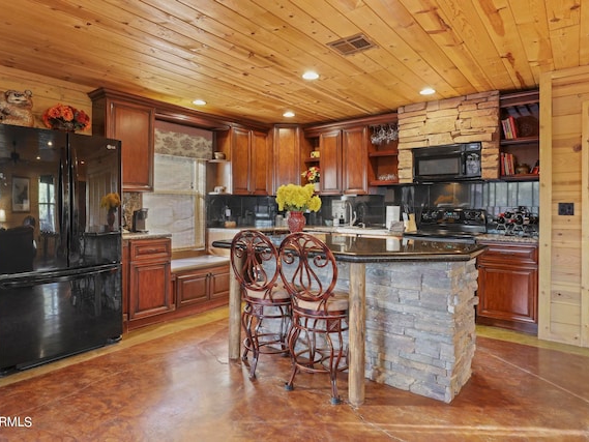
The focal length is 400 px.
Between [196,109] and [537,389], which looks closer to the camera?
[537,389]

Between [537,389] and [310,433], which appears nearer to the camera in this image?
[310,433]

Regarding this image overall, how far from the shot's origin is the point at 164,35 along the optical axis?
2.76m

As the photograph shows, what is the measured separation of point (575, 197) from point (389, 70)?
6.43ft

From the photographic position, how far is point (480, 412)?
7.65ft

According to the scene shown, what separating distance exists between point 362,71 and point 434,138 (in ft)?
4.82

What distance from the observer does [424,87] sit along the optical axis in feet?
13.1

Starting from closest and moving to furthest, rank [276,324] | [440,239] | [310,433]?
1. [310,433]
2. [276,324]
3. [440,239]

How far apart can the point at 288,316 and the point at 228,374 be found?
1.95 feet

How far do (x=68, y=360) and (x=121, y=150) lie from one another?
6.00 feet

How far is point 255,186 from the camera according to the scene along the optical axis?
544 centimetres

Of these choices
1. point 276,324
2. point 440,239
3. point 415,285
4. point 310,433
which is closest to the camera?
point 310,433

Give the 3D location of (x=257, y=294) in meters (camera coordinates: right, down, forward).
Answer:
(-0.26, 0.50, 2.74)

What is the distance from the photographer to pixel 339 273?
289 centimetres

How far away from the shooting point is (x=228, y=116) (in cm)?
518

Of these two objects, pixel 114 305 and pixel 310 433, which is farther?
pixel 114 305

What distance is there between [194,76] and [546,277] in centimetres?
368

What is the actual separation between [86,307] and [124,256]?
64 cm

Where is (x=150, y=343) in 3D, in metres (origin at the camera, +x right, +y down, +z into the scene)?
(-1.27, 1.08, 3.51)

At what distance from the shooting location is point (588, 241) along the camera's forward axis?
343 cm

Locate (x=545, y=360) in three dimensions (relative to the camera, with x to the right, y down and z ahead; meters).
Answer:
(1.95, 1.09, 3.14)

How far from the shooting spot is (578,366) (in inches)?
119

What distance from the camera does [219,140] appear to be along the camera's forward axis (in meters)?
5.30
